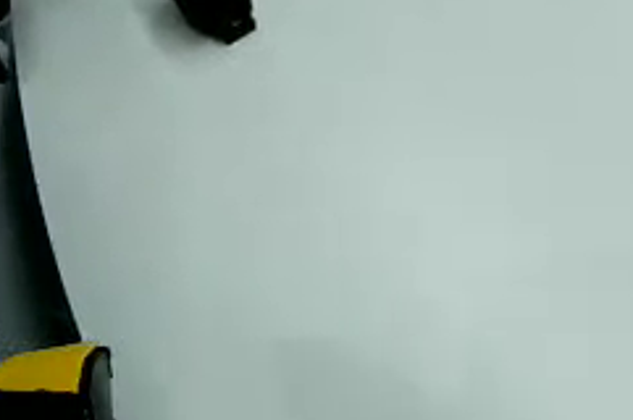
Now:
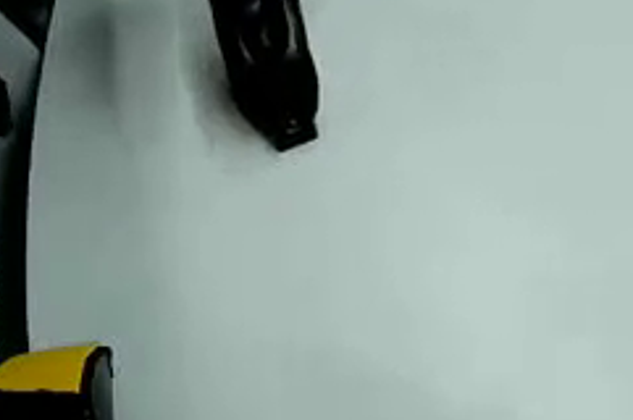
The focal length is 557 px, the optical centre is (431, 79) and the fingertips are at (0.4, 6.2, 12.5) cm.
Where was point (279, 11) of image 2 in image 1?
out of view
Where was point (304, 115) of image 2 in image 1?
[243, 13]
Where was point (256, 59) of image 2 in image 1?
out of view
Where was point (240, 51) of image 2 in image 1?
out of view
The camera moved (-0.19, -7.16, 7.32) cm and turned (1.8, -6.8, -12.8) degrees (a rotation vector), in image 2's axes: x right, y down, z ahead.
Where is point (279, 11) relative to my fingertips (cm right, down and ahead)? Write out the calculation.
In image 1: out of view, so can't triangulate
Depth ≈ 28.0 cm
Right of the camera ≈ -7.9 cm
Down from the camera ≈ -3.5 cm
Offset = (right, down, depth) - fingertips = (-7.9, -3.5, 28.0) - (0.4, 6.2, 12.5) = (-8.3, -9.7, 15.5) cm
Between the fingers? no
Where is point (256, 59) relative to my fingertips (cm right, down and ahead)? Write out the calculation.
In image 1: out of view, so can't triangulate
Depth ≈ 27.4 cm
Right of the camera ≈ -9.0 cm
Down from the camera ≈ -1.0 cm
Offset = (right, down, depth) - fingertips = (-9.0, -1.0, 27.4) - (0.4, 6.2, 12.5) = (-9.4, -7.2, 14.9) cm
Between the fingers? no
